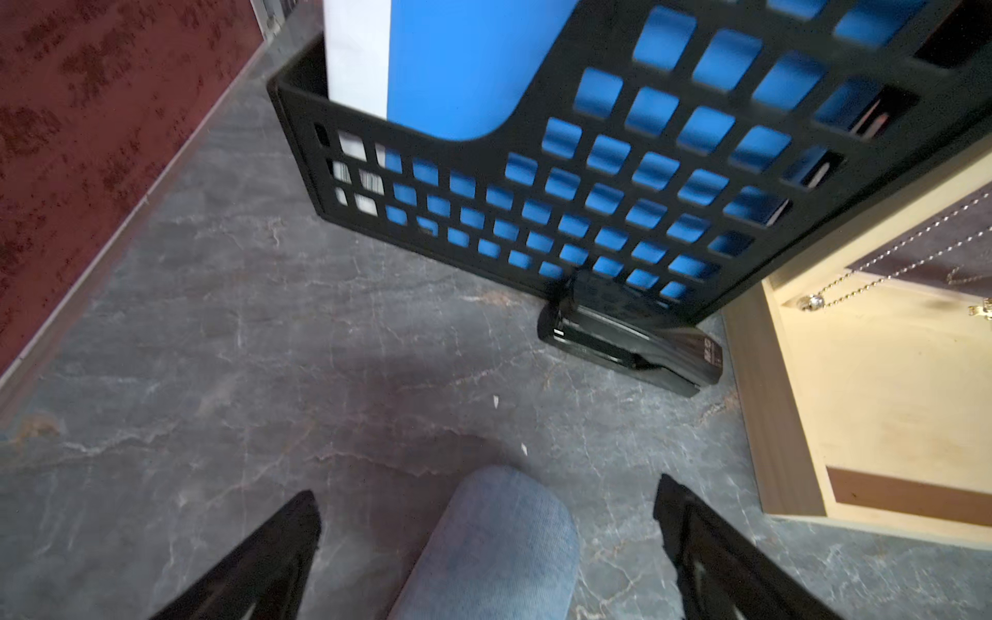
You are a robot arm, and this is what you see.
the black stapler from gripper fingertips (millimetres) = 119
